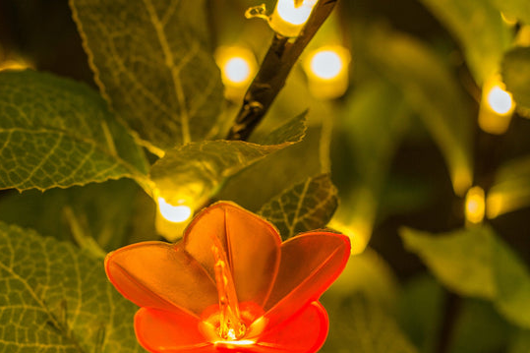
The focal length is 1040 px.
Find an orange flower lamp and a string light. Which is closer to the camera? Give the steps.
Orange flower lamp: pixel (231, 294), depth ≈ 15.5 cm
String light: pixel (496, 107), depth ≈ 23.6 cm
Depths: 15.5 < 23.6
Closer to the camera: orange flower lamp
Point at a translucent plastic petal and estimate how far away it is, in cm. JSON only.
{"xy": [161, 277], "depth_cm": 15.9}
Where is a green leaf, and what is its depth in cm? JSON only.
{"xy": [63, 347], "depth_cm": 16.9}
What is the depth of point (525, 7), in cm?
18.7
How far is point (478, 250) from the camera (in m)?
0.233
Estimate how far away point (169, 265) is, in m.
0.159
